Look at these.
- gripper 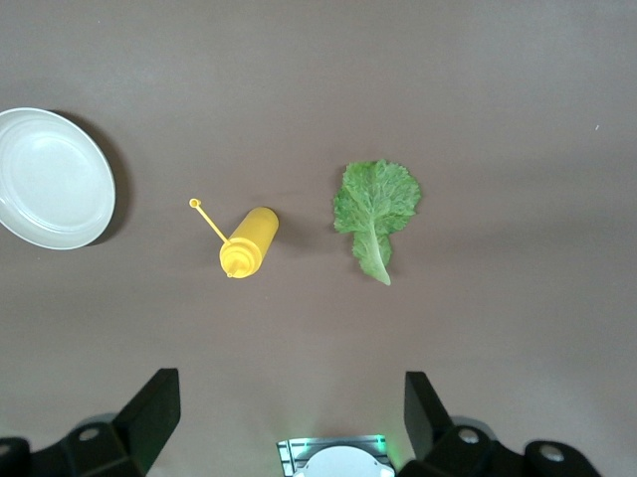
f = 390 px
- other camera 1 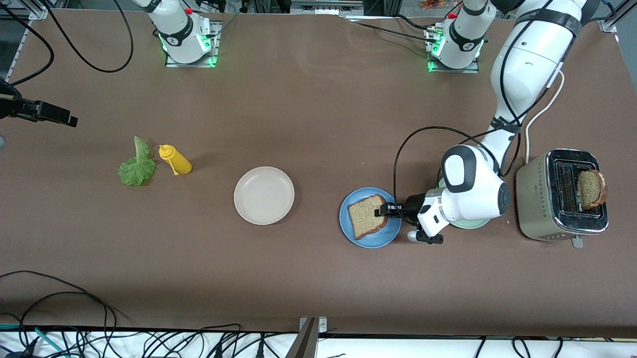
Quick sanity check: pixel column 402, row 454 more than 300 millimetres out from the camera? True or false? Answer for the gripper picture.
true

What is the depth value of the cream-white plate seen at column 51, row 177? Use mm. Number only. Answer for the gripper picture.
547

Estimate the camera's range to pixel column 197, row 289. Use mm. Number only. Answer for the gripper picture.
602

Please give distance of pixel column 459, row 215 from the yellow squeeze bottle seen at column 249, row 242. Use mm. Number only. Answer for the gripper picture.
302

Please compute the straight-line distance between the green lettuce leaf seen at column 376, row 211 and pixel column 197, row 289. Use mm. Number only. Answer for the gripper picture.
302

